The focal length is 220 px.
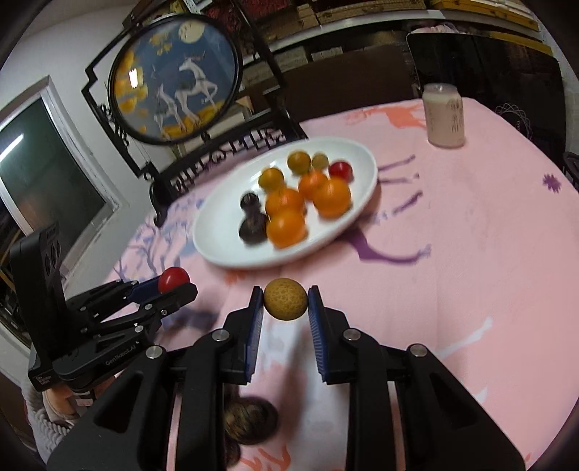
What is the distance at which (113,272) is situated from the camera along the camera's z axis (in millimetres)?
409

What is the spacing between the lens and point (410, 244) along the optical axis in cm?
17.8

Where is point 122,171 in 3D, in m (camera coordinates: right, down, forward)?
(-0.991, -0.396, 1.037)

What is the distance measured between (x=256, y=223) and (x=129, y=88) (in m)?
0.43

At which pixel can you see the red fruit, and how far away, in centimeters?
(174, 278), 18.1 centimeters

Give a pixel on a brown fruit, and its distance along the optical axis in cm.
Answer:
(250, 420), 10.8 cm

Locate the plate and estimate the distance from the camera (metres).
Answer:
(217, 246), 0.272 metres

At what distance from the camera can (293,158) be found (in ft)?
1.03

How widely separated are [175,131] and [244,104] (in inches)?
31.25

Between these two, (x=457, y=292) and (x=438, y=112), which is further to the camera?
(x=438, y=112)

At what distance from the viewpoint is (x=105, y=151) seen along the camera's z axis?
35.80 inches

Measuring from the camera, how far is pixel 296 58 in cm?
84.6

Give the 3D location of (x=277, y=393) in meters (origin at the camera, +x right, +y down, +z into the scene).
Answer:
(-0.007, 0.118, 0.137)

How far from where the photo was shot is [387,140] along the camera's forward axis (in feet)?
1.03

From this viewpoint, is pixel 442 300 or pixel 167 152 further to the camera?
pixel 167 152

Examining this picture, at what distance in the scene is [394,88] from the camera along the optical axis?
29.96 inches

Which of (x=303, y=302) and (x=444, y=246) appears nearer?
(x=303, y=302)

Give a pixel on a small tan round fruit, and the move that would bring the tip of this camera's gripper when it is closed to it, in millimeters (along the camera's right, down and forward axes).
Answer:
(285, 298), offset (-2, -3, -12)

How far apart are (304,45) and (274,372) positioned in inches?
48.35

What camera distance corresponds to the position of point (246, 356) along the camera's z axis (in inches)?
2.77

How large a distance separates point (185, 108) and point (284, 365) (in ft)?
1.55
